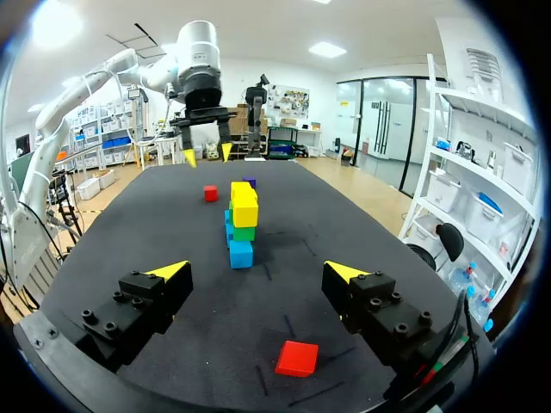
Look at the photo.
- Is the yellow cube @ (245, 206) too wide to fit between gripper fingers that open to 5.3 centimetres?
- Nope
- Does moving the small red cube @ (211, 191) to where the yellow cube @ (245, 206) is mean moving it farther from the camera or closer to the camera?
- Closer
